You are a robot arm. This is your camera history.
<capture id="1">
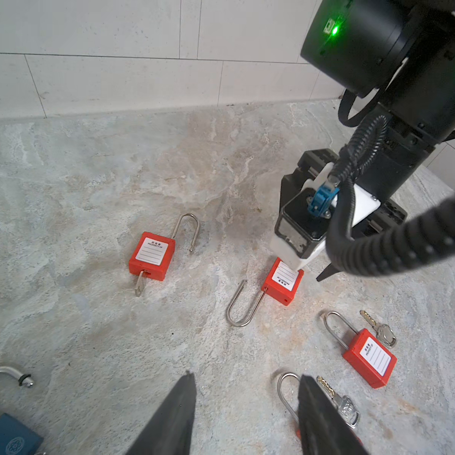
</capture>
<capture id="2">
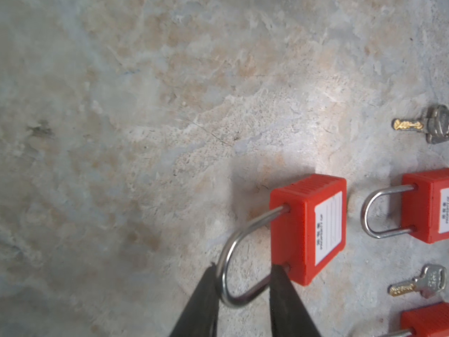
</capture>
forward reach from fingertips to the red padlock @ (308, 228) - 0.6 in.
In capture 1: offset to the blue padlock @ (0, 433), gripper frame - Left: 6.9 in, then down: 4.3 in, then forward: 1.8 in.
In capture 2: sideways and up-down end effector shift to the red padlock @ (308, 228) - Right: 1.1 in, then up: 0.3 in.
